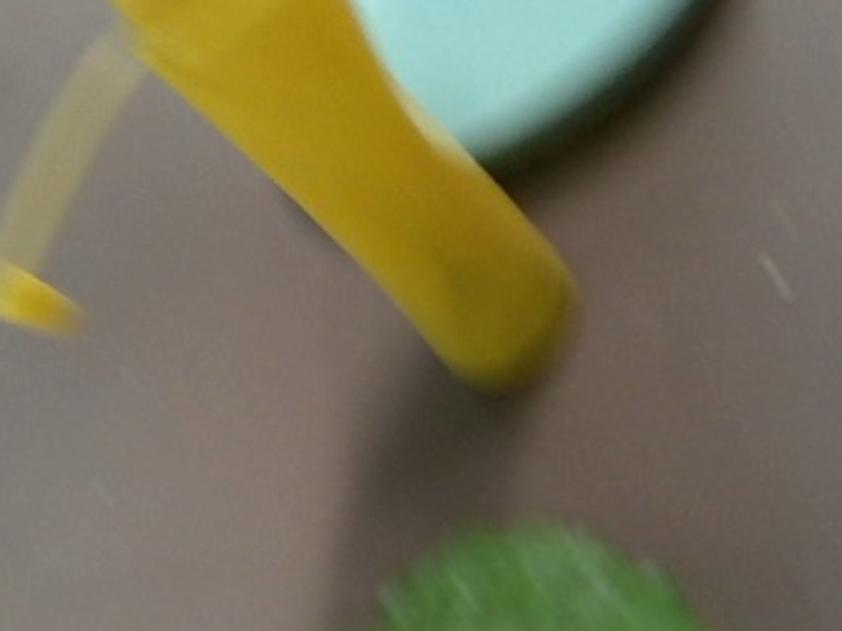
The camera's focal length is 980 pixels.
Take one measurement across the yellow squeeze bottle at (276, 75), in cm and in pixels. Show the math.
Actual span ~ 3.6 cm
Edge pixels: (223, 129), (349, 3)
Span in pixels = sqrt((349 - 223)**2 + (129 - 3)**2) = 178 px
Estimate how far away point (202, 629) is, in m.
0.290
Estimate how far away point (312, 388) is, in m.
0.317
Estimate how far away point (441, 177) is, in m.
0.225
